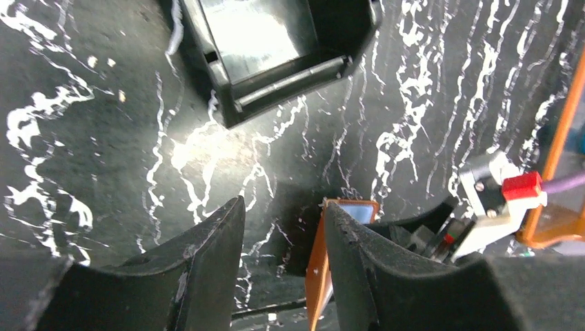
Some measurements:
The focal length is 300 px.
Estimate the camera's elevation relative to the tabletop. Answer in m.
It's 0.257m up.
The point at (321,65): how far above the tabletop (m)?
Its height is 0.043m.
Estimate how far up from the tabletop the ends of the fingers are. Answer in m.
The drop is 0.133m.
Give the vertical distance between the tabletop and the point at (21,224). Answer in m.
Its height is 0.000m.
